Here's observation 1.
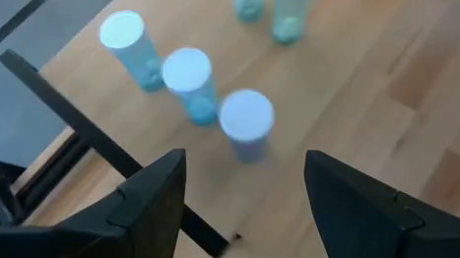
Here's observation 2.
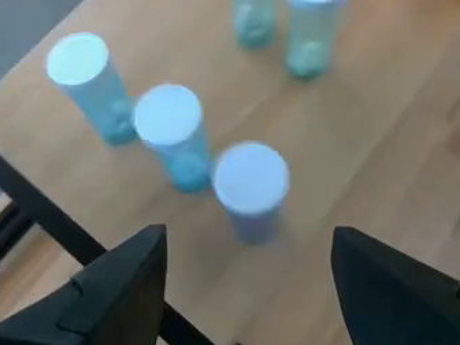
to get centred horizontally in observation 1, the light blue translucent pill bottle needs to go right.
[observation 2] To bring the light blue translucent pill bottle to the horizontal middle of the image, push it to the right.
